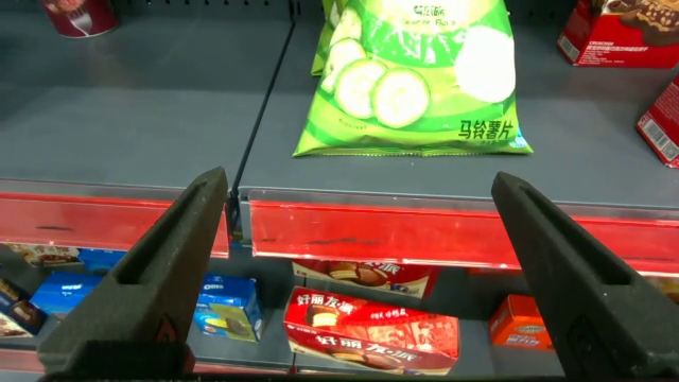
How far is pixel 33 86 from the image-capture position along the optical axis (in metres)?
0.31

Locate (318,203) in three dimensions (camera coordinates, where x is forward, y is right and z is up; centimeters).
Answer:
(22.4, -1.2, -0.8)

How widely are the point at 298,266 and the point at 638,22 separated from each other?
0.52 m

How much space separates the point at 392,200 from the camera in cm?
22.2

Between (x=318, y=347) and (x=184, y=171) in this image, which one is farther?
(x=318, y=347)

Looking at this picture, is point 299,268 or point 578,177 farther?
point 299,268

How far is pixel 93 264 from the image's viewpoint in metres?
0.52

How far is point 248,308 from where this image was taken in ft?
1.55

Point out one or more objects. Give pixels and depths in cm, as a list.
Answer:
- green bag (414, 74): 21.3 cm

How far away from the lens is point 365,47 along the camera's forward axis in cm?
21.2

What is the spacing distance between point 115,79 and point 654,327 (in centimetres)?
39.0

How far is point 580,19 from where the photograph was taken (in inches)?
12.61

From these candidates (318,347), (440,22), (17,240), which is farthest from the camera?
(318,347)

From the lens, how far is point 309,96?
29.7 cm

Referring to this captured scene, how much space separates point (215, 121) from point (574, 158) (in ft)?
0.90

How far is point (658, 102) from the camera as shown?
0.25m

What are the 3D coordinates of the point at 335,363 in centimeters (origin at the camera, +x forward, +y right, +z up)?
(51.2, -0.3, -25.7)

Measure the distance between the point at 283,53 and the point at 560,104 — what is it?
25.9cm
